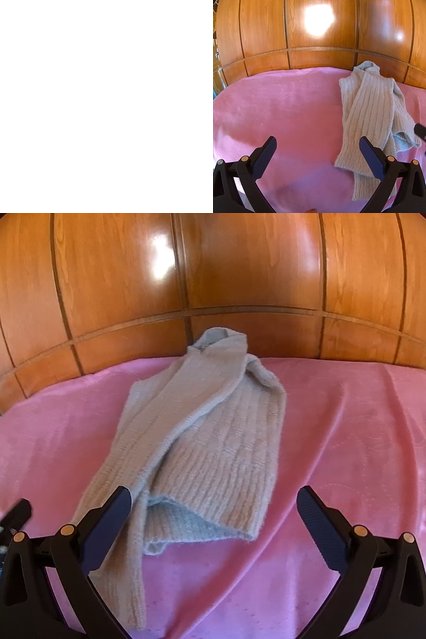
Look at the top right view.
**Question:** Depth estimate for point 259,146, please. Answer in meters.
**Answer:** 0.185

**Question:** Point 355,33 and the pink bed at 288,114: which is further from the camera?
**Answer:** point 355,33

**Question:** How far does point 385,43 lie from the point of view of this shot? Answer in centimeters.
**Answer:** 36.9

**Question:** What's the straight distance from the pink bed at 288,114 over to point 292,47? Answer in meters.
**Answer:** 0.326

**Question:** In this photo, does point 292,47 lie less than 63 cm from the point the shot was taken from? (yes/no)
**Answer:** Yes.

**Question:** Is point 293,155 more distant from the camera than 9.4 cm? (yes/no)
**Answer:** Yes.

